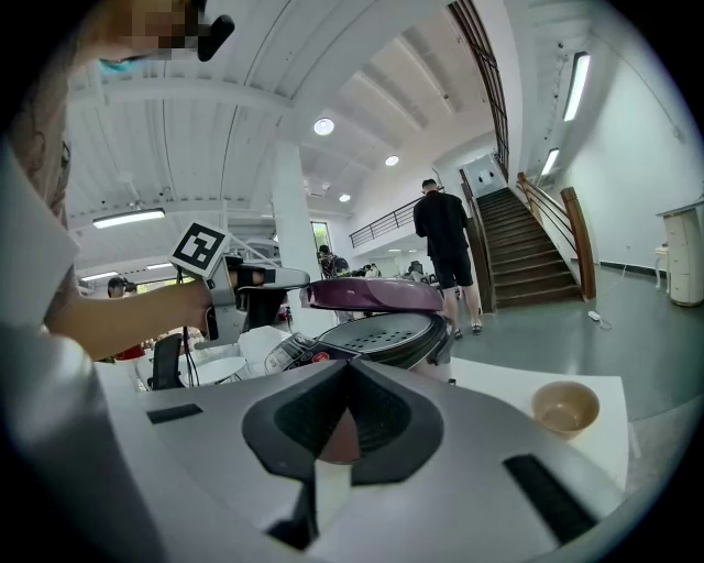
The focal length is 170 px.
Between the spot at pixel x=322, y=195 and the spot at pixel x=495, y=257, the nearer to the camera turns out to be the spot at pixel x=495, y=257.
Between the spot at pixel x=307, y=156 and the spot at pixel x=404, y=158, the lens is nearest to the spot at pixel x=307, y=156.
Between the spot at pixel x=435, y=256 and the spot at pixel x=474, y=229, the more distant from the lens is the spot at pixel x=474, y=229.
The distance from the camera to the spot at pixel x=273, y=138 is 137 cm.
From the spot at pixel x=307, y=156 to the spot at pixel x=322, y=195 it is 187 cm.
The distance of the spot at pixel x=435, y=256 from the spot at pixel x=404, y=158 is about 681 cm.
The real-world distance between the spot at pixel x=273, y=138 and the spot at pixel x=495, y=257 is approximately 372 cm.
